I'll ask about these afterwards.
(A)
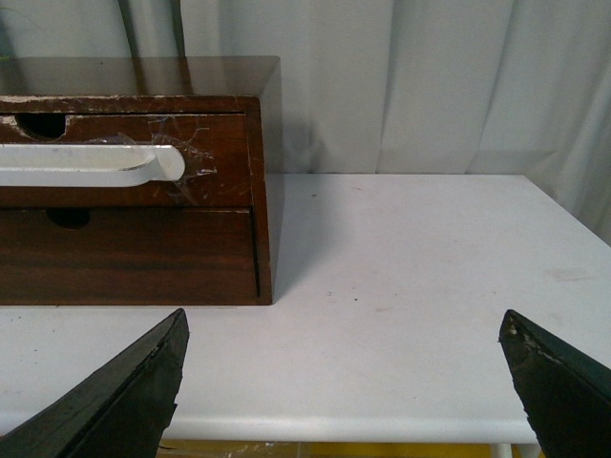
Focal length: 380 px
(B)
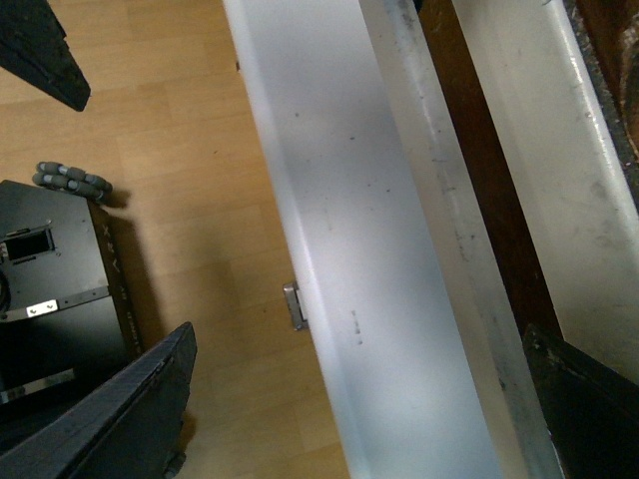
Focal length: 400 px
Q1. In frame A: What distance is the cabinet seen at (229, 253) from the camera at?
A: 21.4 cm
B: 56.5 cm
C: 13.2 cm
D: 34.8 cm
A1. D: 34.8 cm

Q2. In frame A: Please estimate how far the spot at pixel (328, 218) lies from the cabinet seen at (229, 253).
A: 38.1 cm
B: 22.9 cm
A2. B: 22.9 cm

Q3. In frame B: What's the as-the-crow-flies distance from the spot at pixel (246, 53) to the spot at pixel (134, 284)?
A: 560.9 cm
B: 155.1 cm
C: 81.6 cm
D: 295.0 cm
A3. C: 81.6 cm

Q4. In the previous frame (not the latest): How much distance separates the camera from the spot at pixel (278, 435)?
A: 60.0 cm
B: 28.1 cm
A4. B: 28.1 cm

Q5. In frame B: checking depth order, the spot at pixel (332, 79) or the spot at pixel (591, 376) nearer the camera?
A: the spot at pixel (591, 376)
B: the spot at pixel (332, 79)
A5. A: the spot at pixel (591, 376)

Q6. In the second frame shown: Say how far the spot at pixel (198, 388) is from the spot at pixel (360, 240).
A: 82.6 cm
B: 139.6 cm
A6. A: 82.6 cm

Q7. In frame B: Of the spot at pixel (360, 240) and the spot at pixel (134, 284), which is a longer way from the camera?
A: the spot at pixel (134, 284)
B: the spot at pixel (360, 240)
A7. A: the spot at pixel (134, 284)

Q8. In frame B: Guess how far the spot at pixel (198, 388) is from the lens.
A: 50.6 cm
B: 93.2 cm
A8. B: 93.2 cm

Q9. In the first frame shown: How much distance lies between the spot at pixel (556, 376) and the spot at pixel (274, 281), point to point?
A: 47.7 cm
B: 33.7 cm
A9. B: 33.7 cm

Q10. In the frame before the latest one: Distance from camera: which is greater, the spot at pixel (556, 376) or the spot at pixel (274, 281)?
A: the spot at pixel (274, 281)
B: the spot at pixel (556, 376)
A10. A: the spot at pixel (274, 281)

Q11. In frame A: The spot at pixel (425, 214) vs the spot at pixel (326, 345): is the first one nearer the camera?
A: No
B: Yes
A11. A: No

